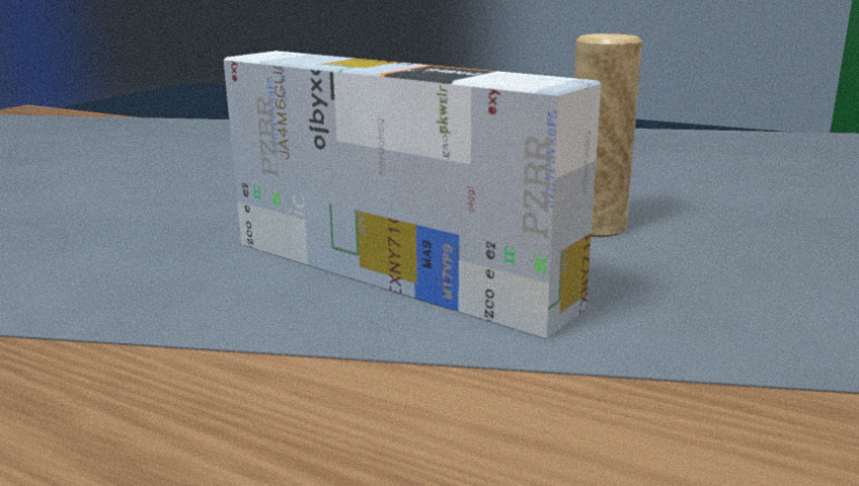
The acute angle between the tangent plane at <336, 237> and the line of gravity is 0°.
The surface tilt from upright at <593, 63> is 0°.
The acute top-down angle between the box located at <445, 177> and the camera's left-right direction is 37°.
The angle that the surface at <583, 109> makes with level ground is 90°.
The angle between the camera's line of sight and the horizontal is 20°.
